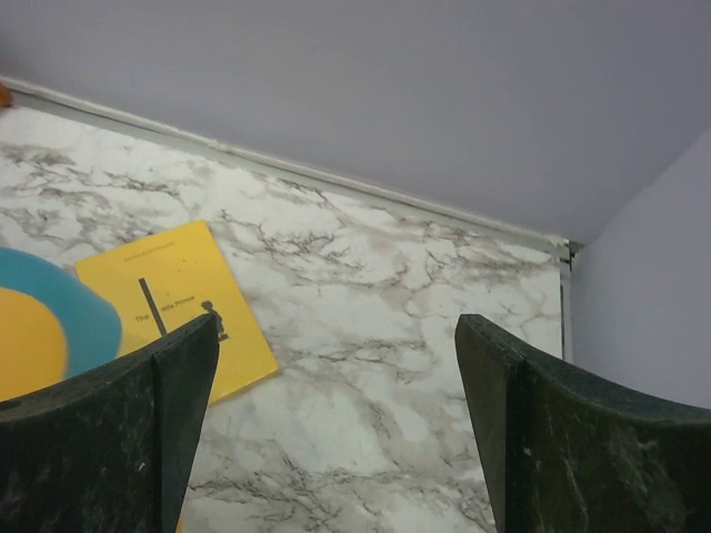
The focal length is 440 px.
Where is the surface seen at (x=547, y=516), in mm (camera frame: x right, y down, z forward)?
(37, 48, 84)

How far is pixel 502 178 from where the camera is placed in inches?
22.75

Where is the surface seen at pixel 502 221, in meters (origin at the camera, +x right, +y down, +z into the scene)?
(0.211, -0.068, 0.635)

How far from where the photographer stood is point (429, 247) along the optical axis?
589 millimetres

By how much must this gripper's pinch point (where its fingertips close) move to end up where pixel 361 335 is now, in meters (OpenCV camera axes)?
(0.011, 0.060, 0.358)

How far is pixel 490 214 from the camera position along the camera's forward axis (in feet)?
2.081

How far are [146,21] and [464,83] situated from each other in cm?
37.5

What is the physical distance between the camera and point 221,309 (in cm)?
48.2

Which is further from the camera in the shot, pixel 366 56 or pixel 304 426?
pixel 366 56

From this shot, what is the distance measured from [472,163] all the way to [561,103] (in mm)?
127

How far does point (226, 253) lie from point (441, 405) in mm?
309

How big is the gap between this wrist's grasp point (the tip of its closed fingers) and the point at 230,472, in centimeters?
33.8

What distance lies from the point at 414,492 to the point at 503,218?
0.390 m

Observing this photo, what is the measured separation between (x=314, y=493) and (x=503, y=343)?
371 millimetres

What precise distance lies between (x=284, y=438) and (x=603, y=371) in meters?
0.386

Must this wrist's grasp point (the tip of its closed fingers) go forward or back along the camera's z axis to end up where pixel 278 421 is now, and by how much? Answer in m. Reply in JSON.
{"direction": "forward", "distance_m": 0.296}

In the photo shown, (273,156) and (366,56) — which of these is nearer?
(366,56)

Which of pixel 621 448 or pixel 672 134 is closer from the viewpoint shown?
pixel 621 448

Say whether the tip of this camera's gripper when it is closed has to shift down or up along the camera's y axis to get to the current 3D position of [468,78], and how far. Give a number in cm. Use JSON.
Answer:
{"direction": "up", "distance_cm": 22.6}

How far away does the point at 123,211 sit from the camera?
0.542 m

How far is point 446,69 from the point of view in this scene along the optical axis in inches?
18.57

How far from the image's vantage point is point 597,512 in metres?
0.070

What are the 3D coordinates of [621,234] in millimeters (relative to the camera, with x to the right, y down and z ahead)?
(344, -44, 565)

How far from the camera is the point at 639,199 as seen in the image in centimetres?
54.6

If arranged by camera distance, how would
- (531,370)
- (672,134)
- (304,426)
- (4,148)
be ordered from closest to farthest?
(531,370) → (304,426) → (672,134) → (4,148)

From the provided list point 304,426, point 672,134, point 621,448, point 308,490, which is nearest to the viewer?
point 621,448

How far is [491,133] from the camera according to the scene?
0.526 m
